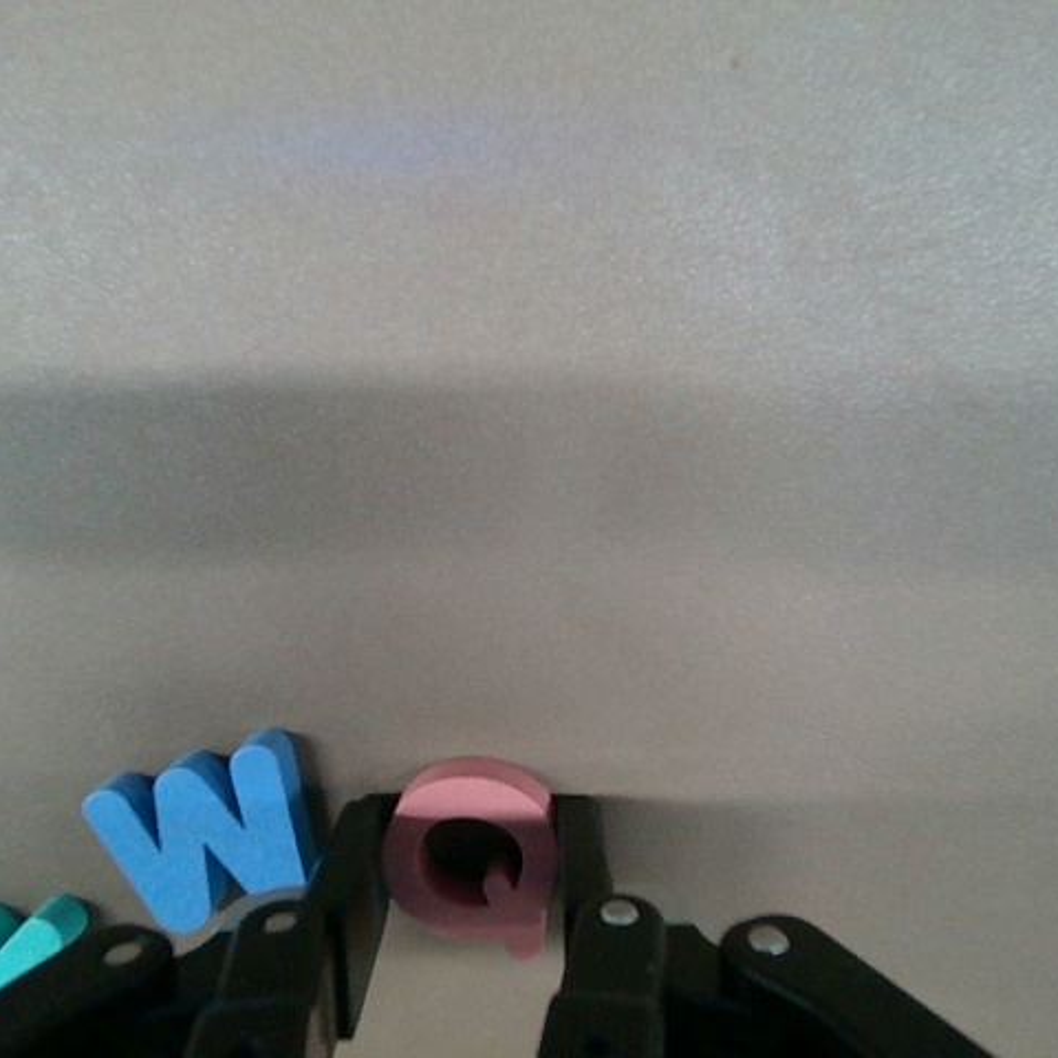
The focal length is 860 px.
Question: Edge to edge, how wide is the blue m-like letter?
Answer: Edge to edge, the blue m-like letter spans 3.7 centimeters.

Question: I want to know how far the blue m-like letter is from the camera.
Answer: The scene depth at the blue m-like letter is 15.2 centimeters.

